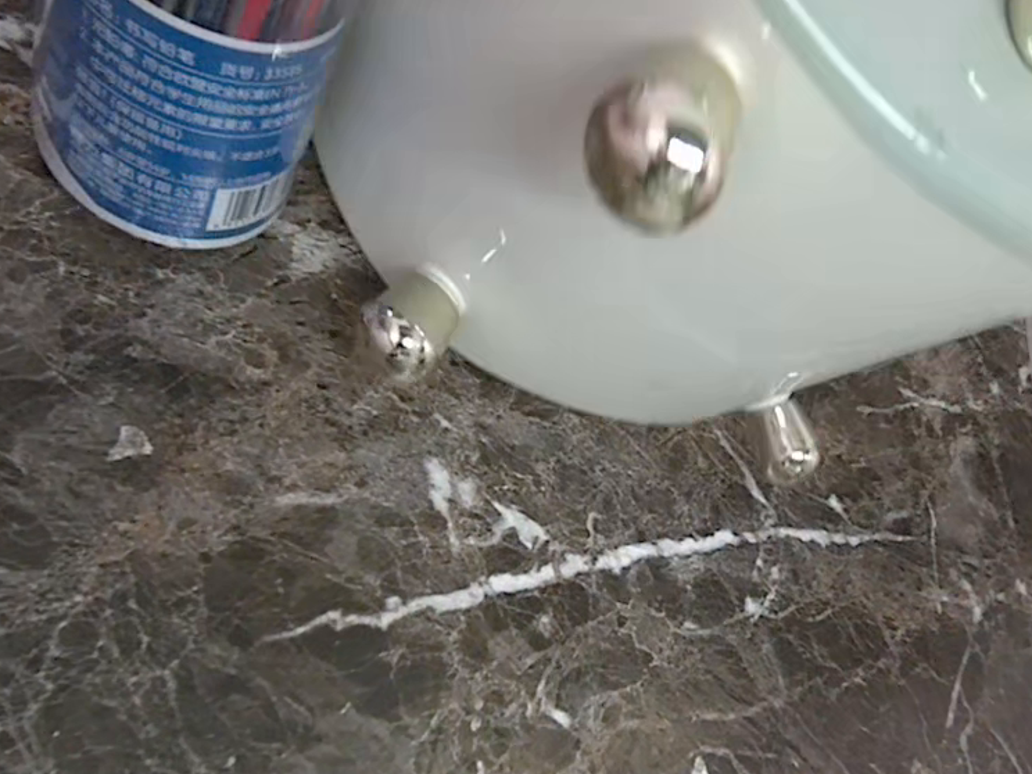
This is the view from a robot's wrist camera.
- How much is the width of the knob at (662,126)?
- 3.0 cm
